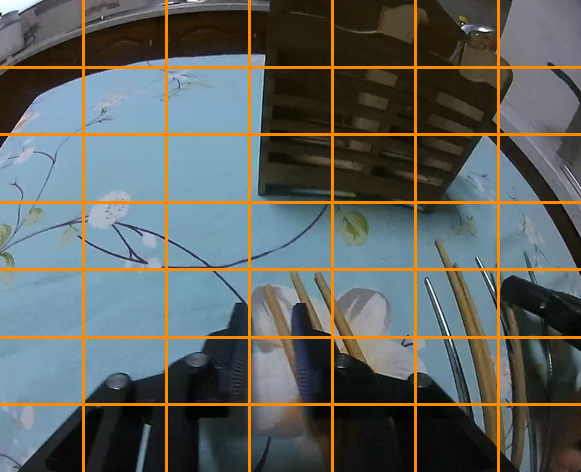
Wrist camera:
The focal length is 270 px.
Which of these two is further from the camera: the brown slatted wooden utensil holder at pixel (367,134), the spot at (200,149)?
The spot at (200,149).

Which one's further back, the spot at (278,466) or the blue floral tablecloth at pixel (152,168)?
The blue floral tablecloth at pixel (152,168).

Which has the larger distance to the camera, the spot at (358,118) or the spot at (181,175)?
The spot at (181,175).

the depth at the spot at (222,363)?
7.3cm.

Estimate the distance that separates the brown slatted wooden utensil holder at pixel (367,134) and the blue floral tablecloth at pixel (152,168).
15.1cm.

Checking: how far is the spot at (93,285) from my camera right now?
11.5cm.

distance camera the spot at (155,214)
15.1cm.

